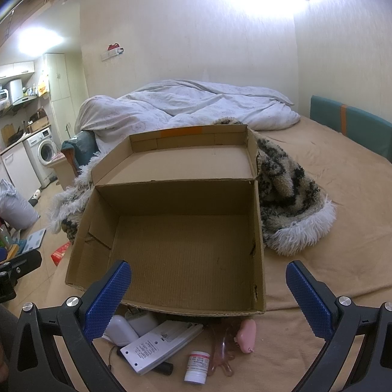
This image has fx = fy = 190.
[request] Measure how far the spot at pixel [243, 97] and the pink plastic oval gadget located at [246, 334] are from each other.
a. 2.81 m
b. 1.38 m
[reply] b. 1.38 m
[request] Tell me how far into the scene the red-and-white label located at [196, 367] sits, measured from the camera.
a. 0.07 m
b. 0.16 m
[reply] b. 0.16 m
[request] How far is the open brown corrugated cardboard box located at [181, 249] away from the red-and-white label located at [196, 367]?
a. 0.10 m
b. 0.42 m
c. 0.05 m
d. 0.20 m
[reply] d. 0.20 m
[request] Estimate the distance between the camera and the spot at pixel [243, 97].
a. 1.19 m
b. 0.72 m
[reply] a. 1.19 m
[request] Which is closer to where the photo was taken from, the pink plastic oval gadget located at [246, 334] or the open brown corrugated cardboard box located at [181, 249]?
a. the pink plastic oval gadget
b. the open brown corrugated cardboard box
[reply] a. the pink plastic oval gadget
